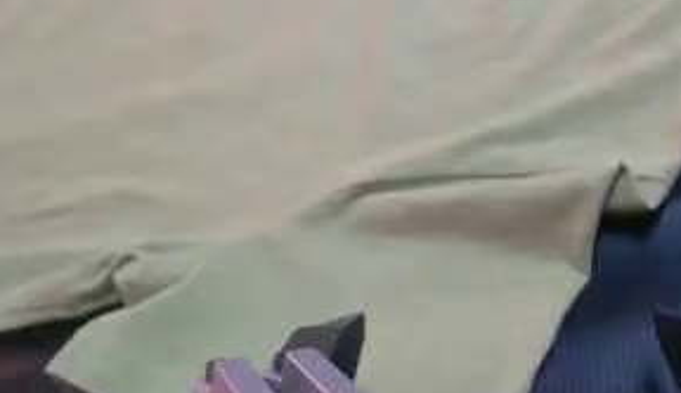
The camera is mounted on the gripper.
In this picture, how far from the camera is pixel (x=641, y=1)? Roughly is fine. Reply in plain English.
=> 13 inches from the camera.
Range to pixel (x=587, y=171)? Roughly is fine. Reply in plain English.
=> 11 inches, roughly.
Does the camera see pixel (x=611, y=297) from a shorter distance than pixel (x=69, y=235)? Answer yes or no.
=> yes
Find the distance between pixel (x=209, y=233) and pixel (x=611, y=297). Roughly is fine. Reply in plain English.
=> Estimated: 7 inches.
